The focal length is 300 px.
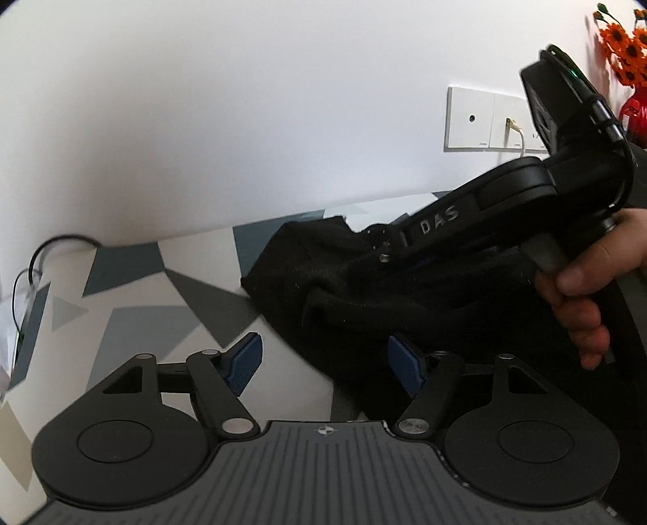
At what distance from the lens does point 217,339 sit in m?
0.209

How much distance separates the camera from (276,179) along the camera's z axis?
0.334 meters

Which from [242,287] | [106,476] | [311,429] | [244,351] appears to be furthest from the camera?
[242,287]

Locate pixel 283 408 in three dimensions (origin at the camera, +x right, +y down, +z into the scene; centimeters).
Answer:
(-2.3, 8.2, 16.5)

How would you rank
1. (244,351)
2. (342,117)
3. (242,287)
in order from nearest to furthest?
(244,351) < (242,287) < (342,117)

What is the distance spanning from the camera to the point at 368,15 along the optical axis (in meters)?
0.245

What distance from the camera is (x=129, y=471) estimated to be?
4.0 cm

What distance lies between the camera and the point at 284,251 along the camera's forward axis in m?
0.257

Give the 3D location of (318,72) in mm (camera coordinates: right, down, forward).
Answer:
(-5, -209, 275)

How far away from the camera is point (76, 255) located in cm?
29.2

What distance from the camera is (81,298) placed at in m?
0.244

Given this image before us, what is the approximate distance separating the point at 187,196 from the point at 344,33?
0.830 feet

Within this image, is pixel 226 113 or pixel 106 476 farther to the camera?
pixel 226 113

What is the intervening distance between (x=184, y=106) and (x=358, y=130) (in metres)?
0.197

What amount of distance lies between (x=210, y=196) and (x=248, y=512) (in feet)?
1.087

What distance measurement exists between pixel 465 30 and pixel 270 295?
0.402 meters

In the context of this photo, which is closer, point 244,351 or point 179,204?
point 244,351

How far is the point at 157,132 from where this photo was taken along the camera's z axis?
263 mm

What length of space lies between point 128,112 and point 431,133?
36.3 cm

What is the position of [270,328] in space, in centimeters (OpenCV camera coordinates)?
(-3.8, 4.3, 21.5)

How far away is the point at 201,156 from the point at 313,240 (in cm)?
15.8

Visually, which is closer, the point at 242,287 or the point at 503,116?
the point at 242,287

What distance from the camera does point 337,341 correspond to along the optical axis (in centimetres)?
18.5
